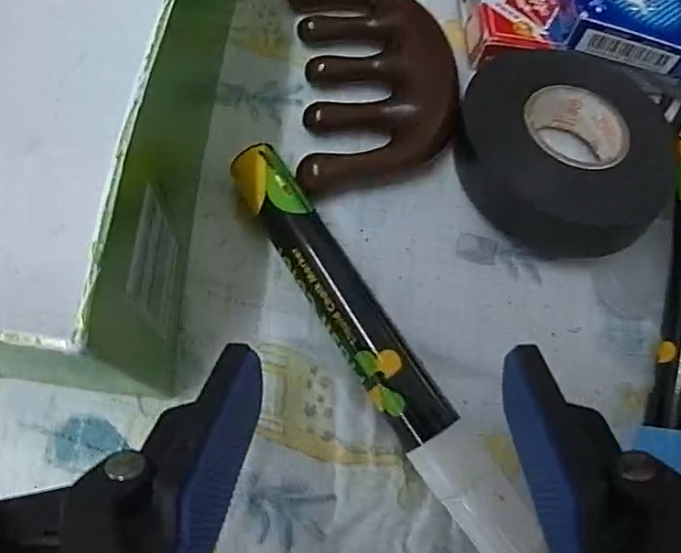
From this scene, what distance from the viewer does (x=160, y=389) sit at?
0.134 metres

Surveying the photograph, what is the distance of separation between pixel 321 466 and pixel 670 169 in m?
0.136

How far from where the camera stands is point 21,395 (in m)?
0.142

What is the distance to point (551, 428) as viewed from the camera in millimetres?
88

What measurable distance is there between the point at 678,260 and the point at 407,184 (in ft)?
0.288

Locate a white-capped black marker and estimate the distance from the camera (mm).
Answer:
(362, 339), 141 mm

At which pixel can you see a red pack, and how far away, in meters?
[502, 7], 0.180 meters

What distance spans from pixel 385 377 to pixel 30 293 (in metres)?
0.106

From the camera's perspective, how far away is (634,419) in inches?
6.00

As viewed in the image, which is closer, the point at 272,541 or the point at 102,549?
the point at 102,549

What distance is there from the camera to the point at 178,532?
2.86 inches

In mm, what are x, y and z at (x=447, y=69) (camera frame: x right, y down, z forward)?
(34, -67, 172)

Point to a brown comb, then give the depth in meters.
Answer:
(425, 88), 0.168 meters

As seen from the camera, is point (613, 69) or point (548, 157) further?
point (613, 69)

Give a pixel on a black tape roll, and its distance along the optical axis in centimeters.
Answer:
[562,158], 15.2 centimeters

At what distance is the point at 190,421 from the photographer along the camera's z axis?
94 millimetres

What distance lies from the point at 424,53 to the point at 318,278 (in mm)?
85

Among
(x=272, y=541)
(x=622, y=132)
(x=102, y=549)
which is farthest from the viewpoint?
(x=622, y=132)

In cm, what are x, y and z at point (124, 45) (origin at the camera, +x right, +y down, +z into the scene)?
(-8.1, -8.2, 18.1)

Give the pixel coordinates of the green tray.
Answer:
[198, 3]

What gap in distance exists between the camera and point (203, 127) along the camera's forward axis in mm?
166

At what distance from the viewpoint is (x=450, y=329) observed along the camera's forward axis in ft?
0.519
